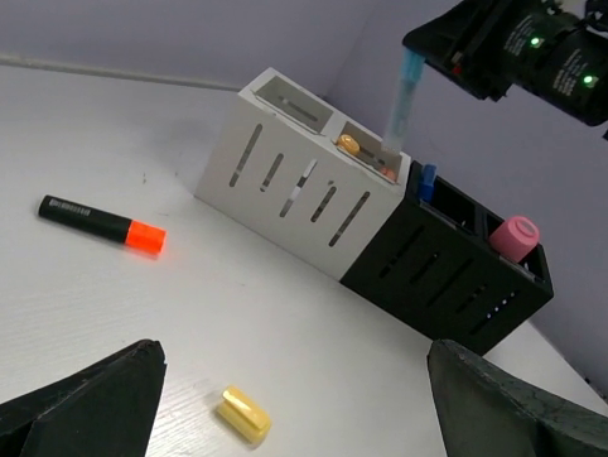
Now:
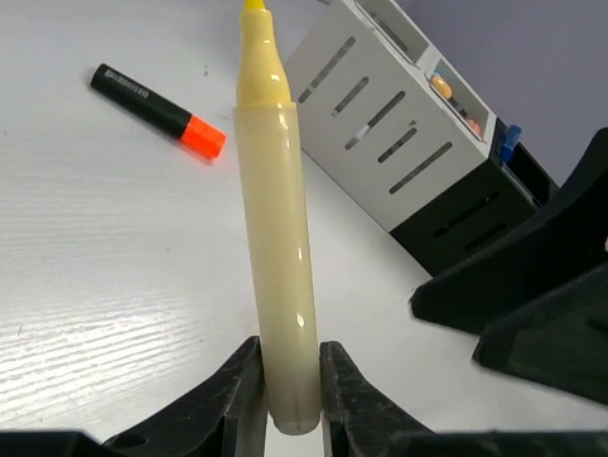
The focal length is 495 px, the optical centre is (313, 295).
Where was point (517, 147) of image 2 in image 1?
[437, 181]
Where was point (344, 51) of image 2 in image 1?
[256, 136]
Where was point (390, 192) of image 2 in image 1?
[330, 245]
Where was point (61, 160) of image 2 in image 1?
[17, 285]
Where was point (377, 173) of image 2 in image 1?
[314, 231]
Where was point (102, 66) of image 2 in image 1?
[47, 197]
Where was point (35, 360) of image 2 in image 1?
out of view
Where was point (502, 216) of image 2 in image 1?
[433, 245]
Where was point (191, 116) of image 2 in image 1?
[131, 222]
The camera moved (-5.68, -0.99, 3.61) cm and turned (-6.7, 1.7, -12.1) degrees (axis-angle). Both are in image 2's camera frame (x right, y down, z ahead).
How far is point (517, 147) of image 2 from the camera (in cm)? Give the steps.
Same point in image 1: (437, 181)
Lens distortion: small
With the camera's turn undone = (437, 181) rotated by (6.7, -1.7, 12.1) degrees = (453, 148)
Disparity in x = 453 - 517 = -64 px
Pixels from centre = 453 - 313 = 140 px
Depth = (focal length * move right - pixels from centre * move ahead) / disparity = (495 * (-5.68) - 140 * 3.61) / (-64) = (-2811.6 - 505.4) / (-64) = -3317 / (-64) = 51.8 cm
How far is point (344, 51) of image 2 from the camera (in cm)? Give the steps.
Same point in image 1: (256, 136)
Lens distortion: small
With the camera's turn undone = (256, 136) rotated by (6.7, -1.7, 12.1) degrees = (281, 59)
Disparity in x = 281 - 344 = -63 px
Pixels from centre = 281 - 313 = -32 px
Depth = (focal length * move right - pixels from centre * move ahead) / disparity = (495 * (-5.68) - (-32) * 3.61) / (-63) = (-2811.6 - (-115.52)) / (-63) = -2696.08 / (-63) = 42.8 cm
